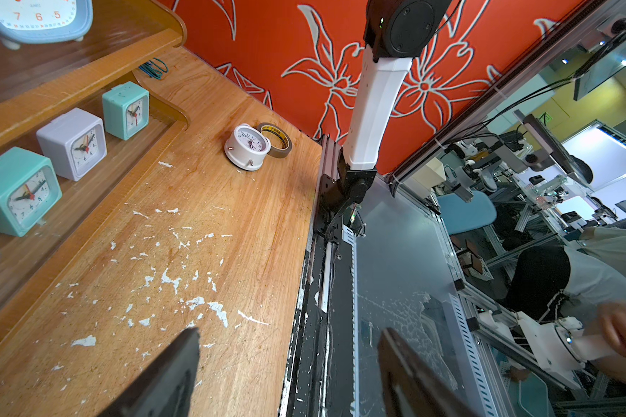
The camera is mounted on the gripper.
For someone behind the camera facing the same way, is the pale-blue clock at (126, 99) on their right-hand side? No
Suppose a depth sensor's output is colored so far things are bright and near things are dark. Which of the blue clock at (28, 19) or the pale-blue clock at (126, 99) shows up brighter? The pale-blue clock
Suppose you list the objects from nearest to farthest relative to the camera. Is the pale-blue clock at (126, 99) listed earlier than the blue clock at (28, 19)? No
